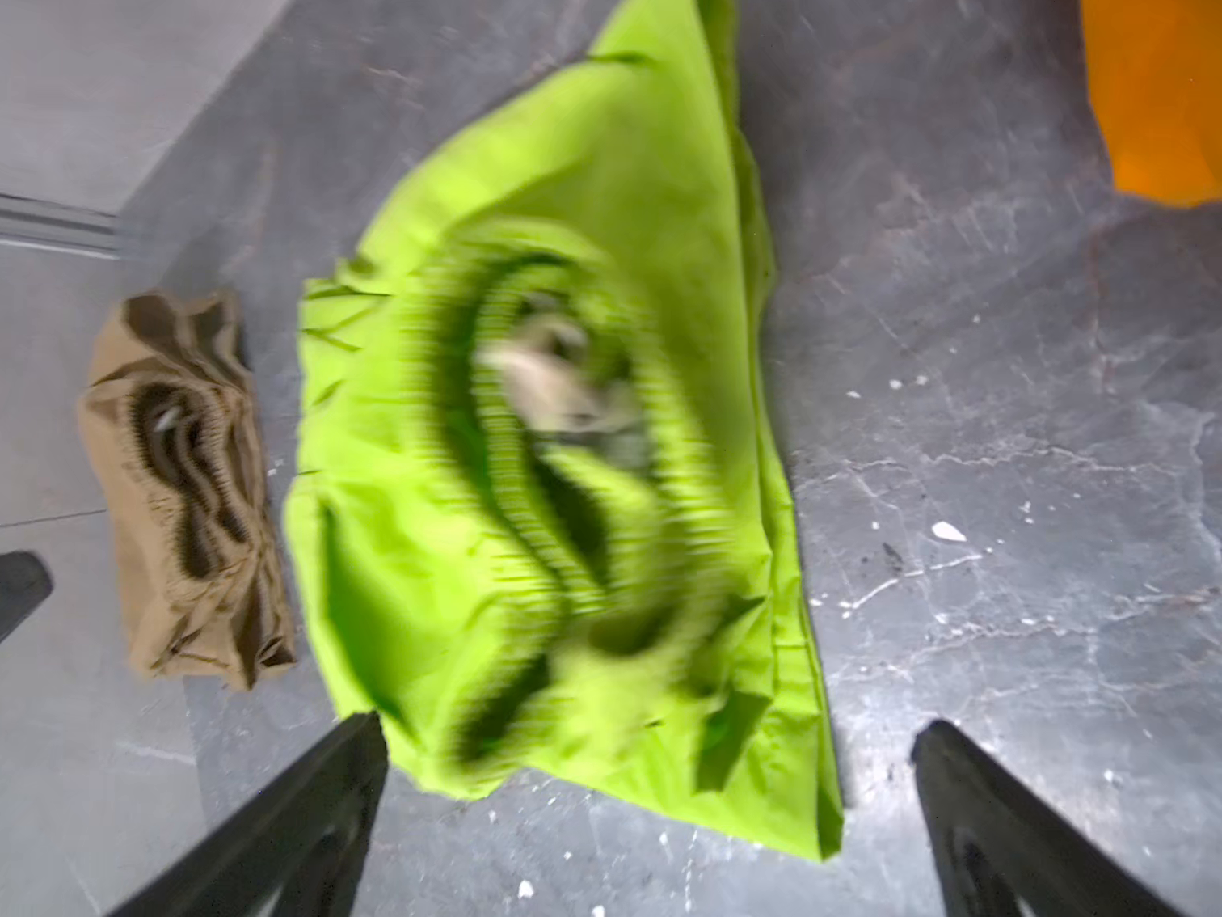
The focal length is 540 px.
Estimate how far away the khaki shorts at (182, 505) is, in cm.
38.4
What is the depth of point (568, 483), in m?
0.154
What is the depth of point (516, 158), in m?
0.220
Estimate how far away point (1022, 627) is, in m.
0.164
